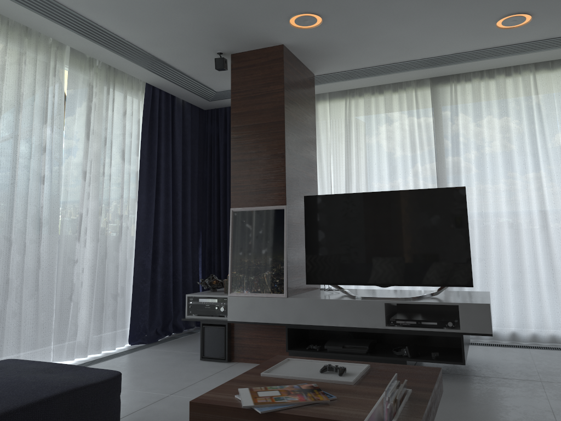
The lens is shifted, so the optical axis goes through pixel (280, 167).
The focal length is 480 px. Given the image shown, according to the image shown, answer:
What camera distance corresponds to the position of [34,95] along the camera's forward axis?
371 centimetres

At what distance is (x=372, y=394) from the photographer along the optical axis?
5.85 feet

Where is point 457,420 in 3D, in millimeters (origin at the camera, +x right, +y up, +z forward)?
(897, -1287, 2458)

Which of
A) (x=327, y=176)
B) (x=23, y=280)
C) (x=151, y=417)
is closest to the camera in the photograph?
(x=151, y=417)

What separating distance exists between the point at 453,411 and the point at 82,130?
3441 mm

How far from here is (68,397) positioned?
2.05 meters

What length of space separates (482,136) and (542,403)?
2.61 metres

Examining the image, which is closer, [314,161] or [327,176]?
[314,161]

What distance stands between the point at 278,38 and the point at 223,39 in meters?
0.44

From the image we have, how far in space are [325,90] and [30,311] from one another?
343 cm

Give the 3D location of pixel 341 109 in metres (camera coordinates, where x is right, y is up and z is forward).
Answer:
(0.67, 0.64, 5.37)

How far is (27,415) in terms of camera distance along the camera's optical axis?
1.86m

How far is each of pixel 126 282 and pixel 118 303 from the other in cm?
28

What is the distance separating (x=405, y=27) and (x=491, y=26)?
67 centimetres

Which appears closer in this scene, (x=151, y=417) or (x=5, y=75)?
(x=151, y=417)

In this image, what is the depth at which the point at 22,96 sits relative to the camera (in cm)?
357

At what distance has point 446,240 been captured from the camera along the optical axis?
3456 millimetres

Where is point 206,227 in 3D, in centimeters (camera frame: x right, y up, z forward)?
(-86, -70, 566)

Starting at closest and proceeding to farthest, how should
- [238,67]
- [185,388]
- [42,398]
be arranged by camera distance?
[42,398], [185,388], [238,67]

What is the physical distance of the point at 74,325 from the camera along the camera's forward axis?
3907 mm

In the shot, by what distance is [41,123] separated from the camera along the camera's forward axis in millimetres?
3744

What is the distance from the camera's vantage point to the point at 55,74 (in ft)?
12.7

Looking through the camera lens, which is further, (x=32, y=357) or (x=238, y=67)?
(x=238, y=67)
